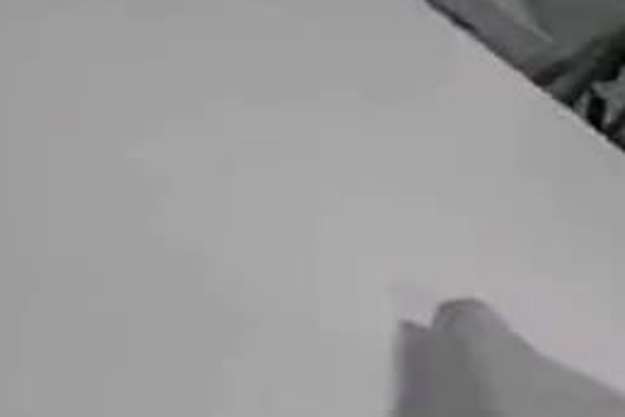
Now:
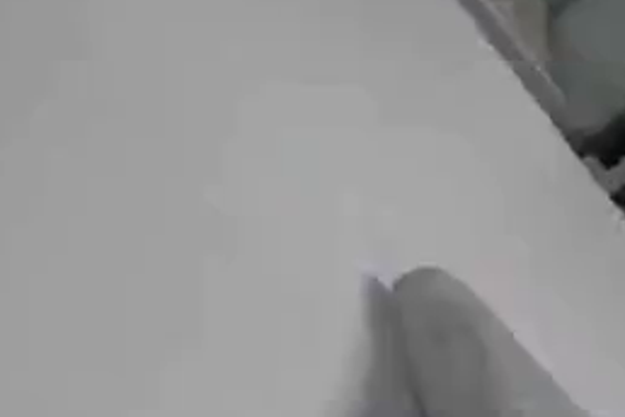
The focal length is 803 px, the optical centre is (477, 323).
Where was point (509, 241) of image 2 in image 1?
[534, 238]
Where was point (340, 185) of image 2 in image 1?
[375, 256]
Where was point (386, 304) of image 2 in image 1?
[443, 354]
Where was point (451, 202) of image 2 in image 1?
[473, 224]
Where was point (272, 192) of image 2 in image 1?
[323, 292]
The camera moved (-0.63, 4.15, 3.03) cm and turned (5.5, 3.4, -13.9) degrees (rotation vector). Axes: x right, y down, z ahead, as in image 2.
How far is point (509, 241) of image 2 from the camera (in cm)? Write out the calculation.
In image 1: (534, 238)
Lens distortion: small
With the camera's turn undone = (534, 238) rotated by (-5.5, -3.4, 13.9) degrees = (496, 325)
Shift in y = 325 − 241 = 84 px
Pixels from centre = 325 − 323 = 2 px
Depth = (focal length × move down − pixels from centre × move ahead) / shift = (803 × 4.15 − 2 × 3.03) / 84 = (3332.45 − 6.06) / 84 = 3326.39 / 84 = 39.6 cm
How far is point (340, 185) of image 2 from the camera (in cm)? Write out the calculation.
In image 1: (375, 256)
Lens distortion: small
With the camera's turn undone = (375, 256) rotated by (-5.5, -3.4, 13.9) degrees = (337, 304)
Shift in y = 304 − 185 = 119 px
Pixels from centre = 304 − 323 = -19 px
Depth = (focal length × move down − pixels from centre × move ahead) / shift = (803 × 4.15 − (-19) × 3.03) / 119 = (3332.45 − (-57.57)) / 119 = 3390.02 / 119 = 28.5 cm
